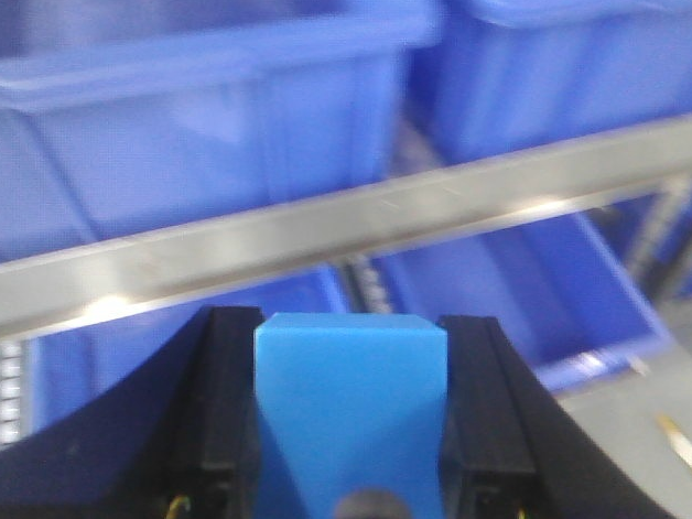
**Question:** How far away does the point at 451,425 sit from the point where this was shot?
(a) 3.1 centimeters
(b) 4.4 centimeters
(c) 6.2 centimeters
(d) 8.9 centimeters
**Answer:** (d) 8.9 centimeters

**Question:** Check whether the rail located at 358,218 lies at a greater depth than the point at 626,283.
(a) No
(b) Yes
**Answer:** (a) No

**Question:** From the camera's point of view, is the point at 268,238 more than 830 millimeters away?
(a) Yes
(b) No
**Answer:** (b) No

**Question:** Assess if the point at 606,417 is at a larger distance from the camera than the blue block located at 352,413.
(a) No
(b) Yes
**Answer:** (b) Yes

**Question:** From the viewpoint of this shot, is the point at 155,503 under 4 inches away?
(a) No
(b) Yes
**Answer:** (b) Yes

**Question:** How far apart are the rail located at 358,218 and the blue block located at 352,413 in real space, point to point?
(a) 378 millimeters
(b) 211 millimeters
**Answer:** (a) 378 millimeters

